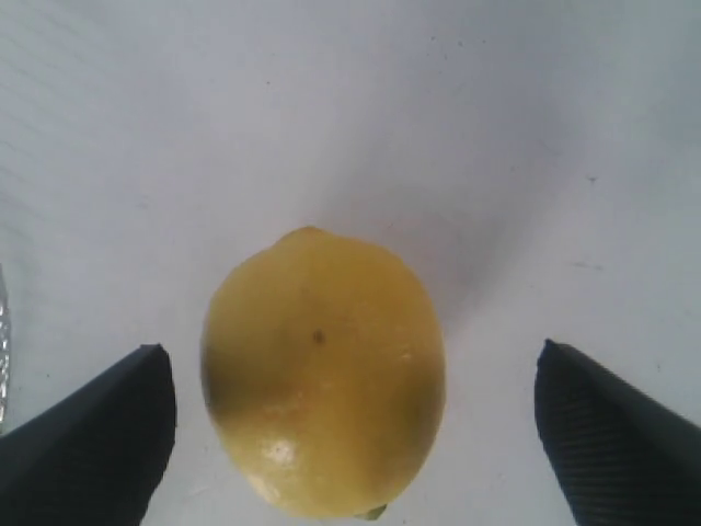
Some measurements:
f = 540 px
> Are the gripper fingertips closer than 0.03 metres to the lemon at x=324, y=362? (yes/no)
yes
